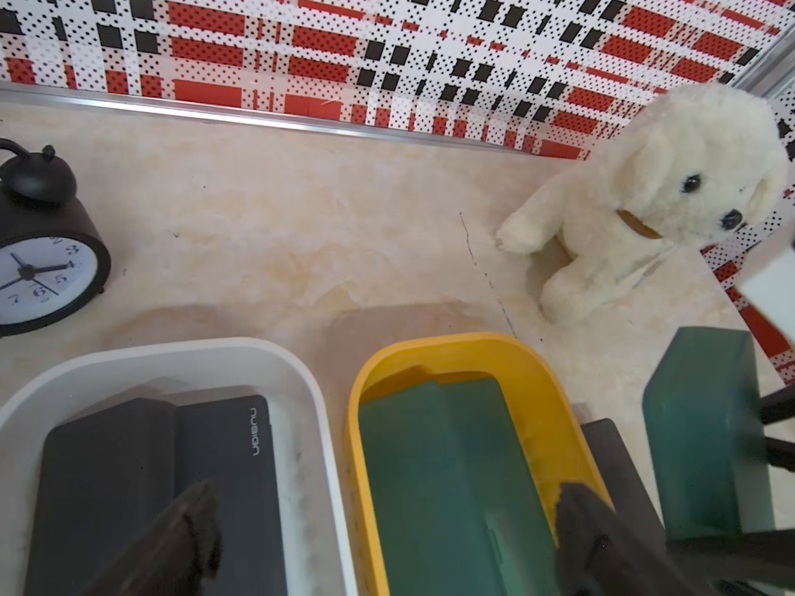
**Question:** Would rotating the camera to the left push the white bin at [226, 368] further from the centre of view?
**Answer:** no

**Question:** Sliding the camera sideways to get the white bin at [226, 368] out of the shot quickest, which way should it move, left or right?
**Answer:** right

